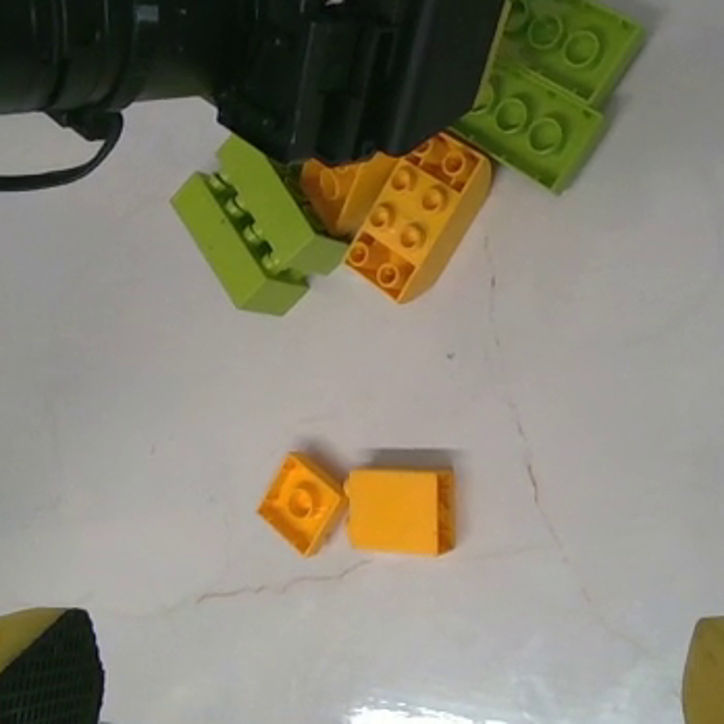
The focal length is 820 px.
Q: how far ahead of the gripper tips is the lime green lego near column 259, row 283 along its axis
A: 23.9 cm
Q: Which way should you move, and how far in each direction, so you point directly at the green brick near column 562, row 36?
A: 6.4 cm to the right / 4.4 cm up
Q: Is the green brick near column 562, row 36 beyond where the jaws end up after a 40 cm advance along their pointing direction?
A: no
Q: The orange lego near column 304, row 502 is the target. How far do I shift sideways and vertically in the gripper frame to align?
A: 3.3 cm to the left / 13.5 cm down
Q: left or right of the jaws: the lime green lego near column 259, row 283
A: left
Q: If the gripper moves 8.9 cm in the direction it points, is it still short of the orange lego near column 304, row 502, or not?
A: yes
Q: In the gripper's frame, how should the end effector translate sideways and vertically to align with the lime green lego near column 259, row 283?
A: 5.1 cm to the left / 4.9 cm down
